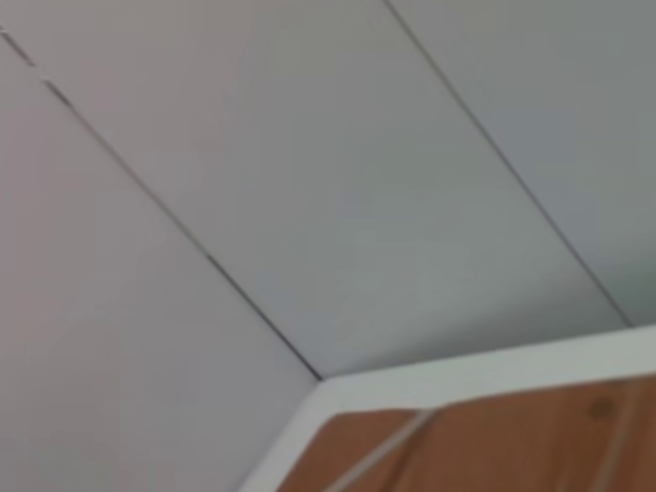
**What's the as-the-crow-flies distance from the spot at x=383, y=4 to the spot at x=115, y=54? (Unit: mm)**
Approx. 355 mm

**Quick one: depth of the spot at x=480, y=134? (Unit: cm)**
Approx. 65.7 cm

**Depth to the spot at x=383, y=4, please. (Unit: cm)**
Approx. 62.7 cm

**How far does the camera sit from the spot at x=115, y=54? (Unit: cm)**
Approx. 84.6 cm

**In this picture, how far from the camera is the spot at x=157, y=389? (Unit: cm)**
Approx. 96.8 cm

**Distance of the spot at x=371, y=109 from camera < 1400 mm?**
Yes

